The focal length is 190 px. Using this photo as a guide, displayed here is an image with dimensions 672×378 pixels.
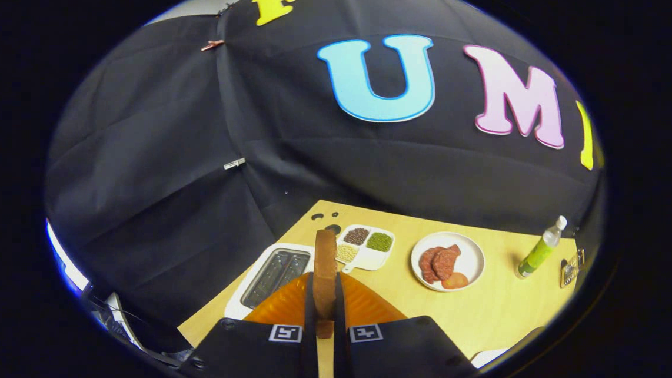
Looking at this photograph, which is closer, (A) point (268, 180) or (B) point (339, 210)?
(B) point (339, 210)

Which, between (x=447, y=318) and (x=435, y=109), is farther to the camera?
(x=435, y=109)

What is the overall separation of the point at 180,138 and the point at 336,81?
604 millimetres

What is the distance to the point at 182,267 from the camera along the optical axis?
0.53 m

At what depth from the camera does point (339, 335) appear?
63 millimetres

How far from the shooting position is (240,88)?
2.138 feet

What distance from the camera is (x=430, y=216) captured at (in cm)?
61.7

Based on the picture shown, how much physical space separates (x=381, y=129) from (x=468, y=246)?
18.14 inches

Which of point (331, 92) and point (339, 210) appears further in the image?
point (339, 210)

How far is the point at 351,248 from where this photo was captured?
1.627 feet

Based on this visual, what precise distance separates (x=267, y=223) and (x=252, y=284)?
0.69m

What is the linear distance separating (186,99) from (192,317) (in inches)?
34.13

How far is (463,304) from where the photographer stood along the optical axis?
0.28 m

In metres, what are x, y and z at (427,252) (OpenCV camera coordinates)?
(0.238, 0.183, 0.434)

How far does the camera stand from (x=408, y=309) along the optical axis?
12.41 inches

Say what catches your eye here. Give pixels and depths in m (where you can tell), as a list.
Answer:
- wooden table (505, 314)
- white plate (472, 255): 0.394 m
- white toaster (240, 299): 0.227 m
- orange plate (369, 305): 0.090 m
- white divided tray (384, 255): 0.460 m
- green bottle (540, 251)

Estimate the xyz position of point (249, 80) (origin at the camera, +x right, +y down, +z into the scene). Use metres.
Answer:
(-0.353, -0.529, 0.626)

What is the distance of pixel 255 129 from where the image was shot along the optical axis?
0.75m
